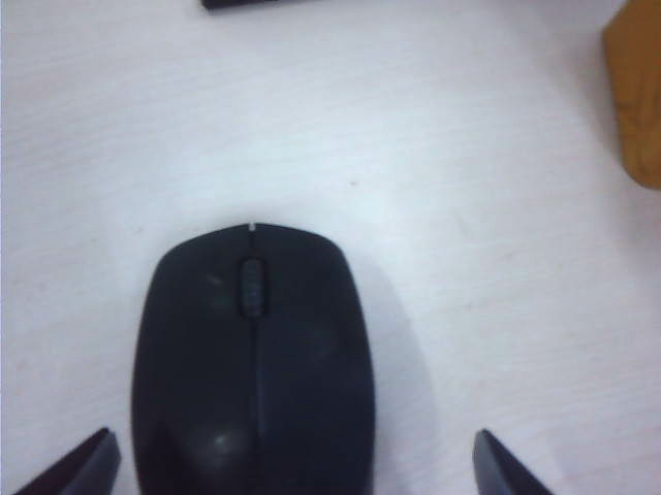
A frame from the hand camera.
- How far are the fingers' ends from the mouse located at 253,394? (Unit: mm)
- 19 millimetres
